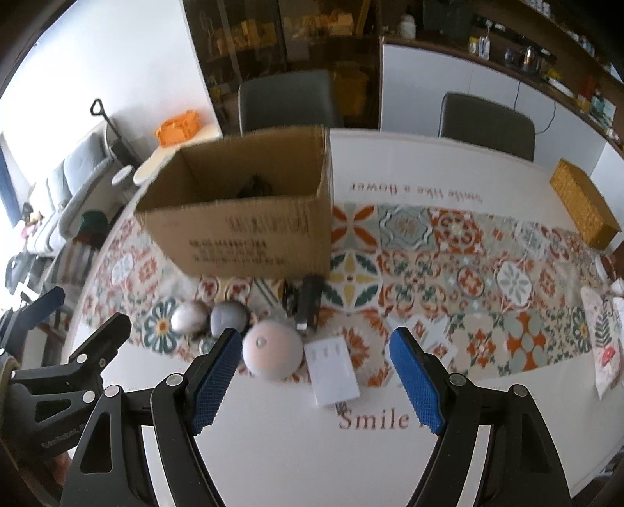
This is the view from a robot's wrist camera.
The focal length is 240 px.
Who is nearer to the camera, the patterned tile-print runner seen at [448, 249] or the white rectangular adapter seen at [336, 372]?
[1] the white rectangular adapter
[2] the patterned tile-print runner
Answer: [1] the white rectangular adapter
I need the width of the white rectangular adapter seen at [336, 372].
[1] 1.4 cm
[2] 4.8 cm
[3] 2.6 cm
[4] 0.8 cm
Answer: [2] 4.8 cm
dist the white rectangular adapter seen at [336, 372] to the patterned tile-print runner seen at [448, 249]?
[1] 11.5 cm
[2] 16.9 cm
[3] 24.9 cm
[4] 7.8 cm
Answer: [3] 24.9 cm
